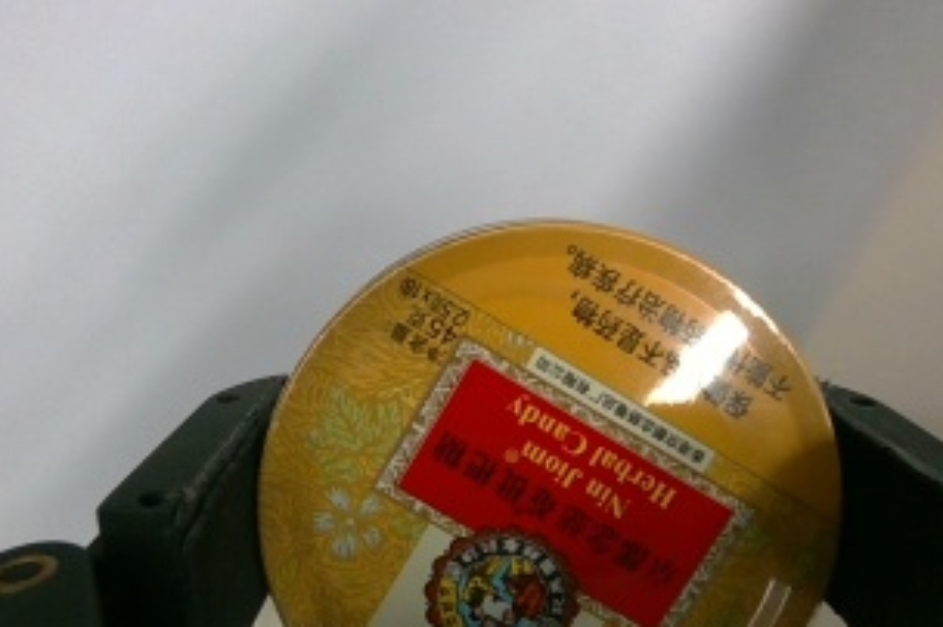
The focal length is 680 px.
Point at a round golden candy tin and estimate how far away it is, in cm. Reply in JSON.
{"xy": [550, 476], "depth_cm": 7.8}
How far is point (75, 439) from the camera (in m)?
0.21
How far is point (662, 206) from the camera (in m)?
0.21
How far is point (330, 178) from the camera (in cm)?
21.0
